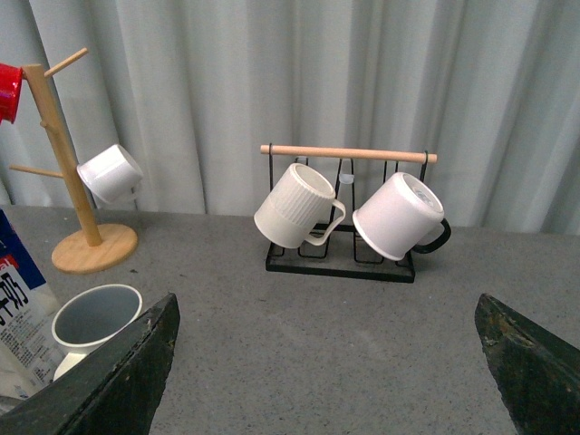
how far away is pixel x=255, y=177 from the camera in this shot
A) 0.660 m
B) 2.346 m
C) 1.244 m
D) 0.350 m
A
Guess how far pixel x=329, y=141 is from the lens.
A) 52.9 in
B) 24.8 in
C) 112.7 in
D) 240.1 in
B
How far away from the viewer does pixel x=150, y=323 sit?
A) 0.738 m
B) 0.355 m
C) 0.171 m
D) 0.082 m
D
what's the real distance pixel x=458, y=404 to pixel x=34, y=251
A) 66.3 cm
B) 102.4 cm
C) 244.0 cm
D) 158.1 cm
A
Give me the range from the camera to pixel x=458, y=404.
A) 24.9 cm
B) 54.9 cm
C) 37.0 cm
C
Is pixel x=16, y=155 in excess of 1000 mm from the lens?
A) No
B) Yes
A
